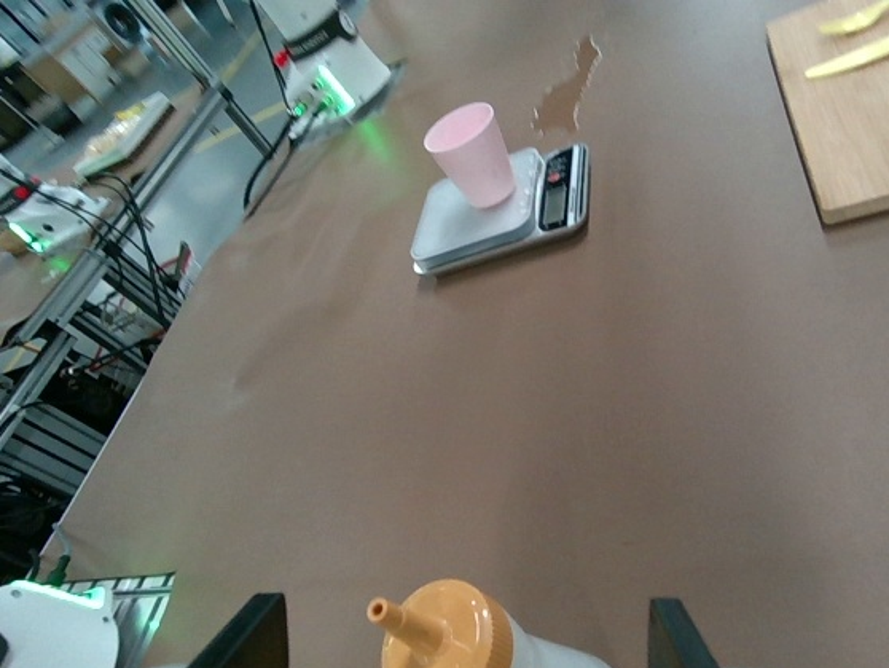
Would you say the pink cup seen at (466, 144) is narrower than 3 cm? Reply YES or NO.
NO
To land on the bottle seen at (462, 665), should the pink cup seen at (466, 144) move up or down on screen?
down
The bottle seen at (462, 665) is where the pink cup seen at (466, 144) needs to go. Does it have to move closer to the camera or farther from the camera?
closer
